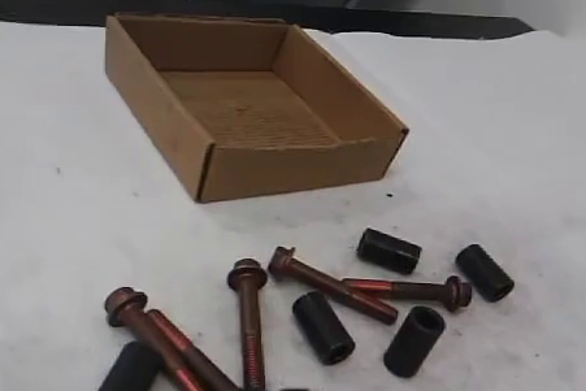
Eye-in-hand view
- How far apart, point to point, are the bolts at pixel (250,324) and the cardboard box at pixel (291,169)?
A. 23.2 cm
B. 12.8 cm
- B. 12.8 cm
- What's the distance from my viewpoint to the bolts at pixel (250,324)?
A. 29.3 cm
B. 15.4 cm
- A. 29.3 cm
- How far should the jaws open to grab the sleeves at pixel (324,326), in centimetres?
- 1.8 cm
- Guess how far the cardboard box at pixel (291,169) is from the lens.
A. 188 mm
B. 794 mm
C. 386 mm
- C. 386 mm
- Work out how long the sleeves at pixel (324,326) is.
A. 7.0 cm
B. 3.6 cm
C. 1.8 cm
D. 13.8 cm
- B. 3.6 cm
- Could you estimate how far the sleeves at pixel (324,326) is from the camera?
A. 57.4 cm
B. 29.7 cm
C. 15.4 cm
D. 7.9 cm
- B. 29.7 cm
